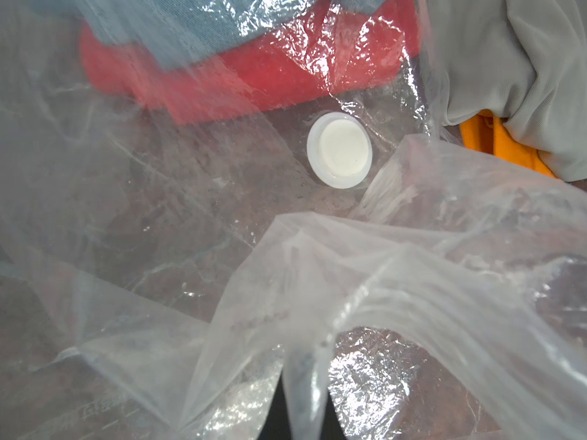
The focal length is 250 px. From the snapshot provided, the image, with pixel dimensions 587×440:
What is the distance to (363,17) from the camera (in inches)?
7.42

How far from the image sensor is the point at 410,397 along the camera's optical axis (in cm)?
19.8

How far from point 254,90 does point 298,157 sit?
0.061 metres

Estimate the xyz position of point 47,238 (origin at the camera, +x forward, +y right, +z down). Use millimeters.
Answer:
(174, -168, 12)

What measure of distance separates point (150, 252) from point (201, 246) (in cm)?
3.5

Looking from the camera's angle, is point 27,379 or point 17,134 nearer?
point 27,379

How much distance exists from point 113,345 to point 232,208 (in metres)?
0.117

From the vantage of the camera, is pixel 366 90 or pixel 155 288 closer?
pixel 155 288

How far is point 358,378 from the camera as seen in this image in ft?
0.634

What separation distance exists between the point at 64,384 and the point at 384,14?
1.090ft

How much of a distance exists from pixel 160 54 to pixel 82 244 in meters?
0.132

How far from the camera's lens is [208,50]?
166mm

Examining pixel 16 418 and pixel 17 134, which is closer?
pixel 16 418

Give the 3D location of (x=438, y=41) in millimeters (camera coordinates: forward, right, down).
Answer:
(240, 145, -167)

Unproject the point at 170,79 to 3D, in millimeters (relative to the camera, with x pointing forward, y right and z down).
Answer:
(171, -84, -90)

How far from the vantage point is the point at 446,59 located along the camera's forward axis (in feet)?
0.789

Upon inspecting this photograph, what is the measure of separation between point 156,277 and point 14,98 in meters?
0.160

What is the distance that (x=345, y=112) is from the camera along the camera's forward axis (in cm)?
23.0

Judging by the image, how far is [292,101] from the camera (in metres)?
0.199

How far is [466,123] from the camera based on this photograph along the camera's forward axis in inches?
9.74

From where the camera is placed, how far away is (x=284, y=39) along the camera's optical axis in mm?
180
